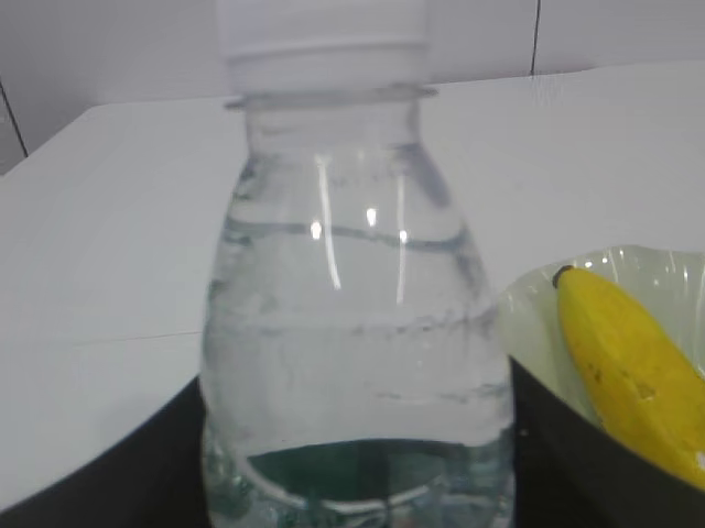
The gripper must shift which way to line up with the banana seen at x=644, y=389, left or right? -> Right
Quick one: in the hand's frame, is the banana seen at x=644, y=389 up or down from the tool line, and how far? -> 4.9 cm down
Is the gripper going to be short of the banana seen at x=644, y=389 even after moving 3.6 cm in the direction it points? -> Yes
